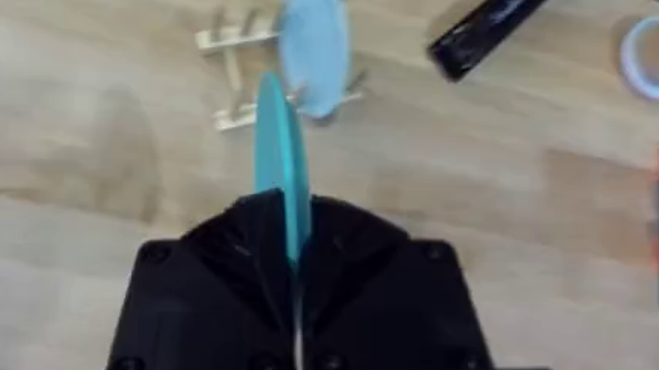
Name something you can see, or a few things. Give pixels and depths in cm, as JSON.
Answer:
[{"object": "rack", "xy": [231, 42], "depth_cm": 45.1}]

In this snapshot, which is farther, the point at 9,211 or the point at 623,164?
the point at 623,164

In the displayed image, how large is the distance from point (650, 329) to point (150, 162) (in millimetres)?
471

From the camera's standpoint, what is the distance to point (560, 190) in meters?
0.53

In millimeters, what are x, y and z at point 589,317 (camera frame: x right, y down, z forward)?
(232, 118, 522)

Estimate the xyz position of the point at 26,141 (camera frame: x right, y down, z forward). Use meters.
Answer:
(-0.234, -0.034, 0.417)

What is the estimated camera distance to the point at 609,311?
0.53 meters

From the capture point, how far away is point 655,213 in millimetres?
556

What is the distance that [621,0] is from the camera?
580 mm

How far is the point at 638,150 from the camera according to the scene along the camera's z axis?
0.56 metres

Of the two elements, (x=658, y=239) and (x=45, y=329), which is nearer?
(x=45, y=329)

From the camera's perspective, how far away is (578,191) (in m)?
0.54

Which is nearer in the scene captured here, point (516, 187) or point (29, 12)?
point (29, 12)

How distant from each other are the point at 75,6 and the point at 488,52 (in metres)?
0.36

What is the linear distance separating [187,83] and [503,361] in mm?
357

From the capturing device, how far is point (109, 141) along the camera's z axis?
433 mm

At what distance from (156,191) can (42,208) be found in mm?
86

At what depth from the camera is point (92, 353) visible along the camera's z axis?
1.344ft
